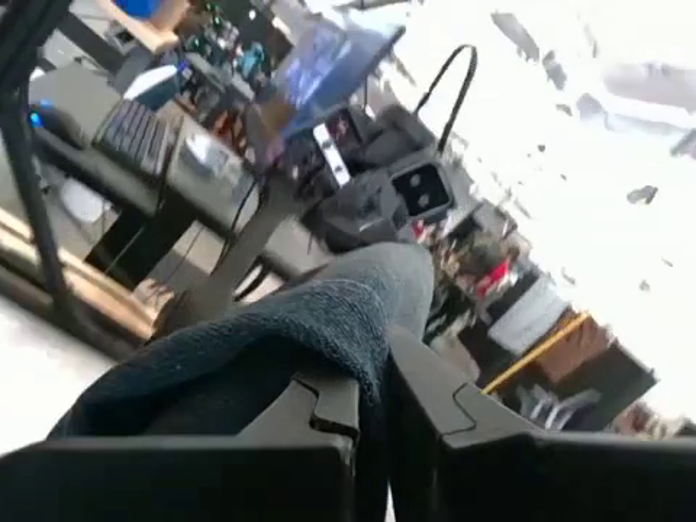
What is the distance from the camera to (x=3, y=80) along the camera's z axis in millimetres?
477

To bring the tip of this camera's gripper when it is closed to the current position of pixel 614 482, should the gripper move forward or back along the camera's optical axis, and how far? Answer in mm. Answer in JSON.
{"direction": "back", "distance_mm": 74}

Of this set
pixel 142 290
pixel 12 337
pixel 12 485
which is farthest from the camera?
pixel 142 290

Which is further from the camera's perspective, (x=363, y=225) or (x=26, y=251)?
(x=26, y=251)

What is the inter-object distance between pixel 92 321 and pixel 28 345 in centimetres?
9.7

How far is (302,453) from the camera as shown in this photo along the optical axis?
3.5 cm

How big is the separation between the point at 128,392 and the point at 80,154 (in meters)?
1.000

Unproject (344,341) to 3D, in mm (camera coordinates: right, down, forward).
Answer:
(-1, 15, 89)

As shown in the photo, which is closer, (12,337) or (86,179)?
(12,337)

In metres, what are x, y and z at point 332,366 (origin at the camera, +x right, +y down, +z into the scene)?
(-0.003, 0.018, 0.081)

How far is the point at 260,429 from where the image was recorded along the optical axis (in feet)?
0.198

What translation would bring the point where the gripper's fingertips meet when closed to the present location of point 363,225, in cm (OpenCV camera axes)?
(0.9, -4.7, 26.1)

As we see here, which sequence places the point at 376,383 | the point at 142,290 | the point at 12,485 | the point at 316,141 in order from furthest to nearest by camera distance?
the point at 142,290
the point at 316,141
the point at 376,383
the point at 12,485

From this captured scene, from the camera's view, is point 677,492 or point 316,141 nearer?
point 677,492

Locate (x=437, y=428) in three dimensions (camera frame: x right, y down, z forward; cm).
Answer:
(1.2, 2.2, 6.3)

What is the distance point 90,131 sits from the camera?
100.4 cm

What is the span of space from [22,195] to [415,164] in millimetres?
460

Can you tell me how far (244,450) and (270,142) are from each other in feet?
1.217

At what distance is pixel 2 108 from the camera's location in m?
0.490

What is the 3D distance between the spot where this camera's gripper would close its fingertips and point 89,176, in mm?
974

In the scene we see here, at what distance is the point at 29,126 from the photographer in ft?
1.704

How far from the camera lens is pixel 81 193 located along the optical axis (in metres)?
0.923

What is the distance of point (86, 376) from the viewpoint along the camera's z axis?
611 mm

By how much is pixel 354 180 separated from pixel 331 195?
22 mm

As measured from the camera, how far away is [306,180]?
38.7cm

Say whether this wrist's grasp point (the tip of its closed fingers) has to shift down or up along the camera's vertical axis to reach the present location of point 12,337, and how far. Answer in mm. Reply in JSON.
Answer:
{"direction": "down", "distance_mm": 78}

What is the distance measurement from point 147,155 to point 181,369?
1096mm
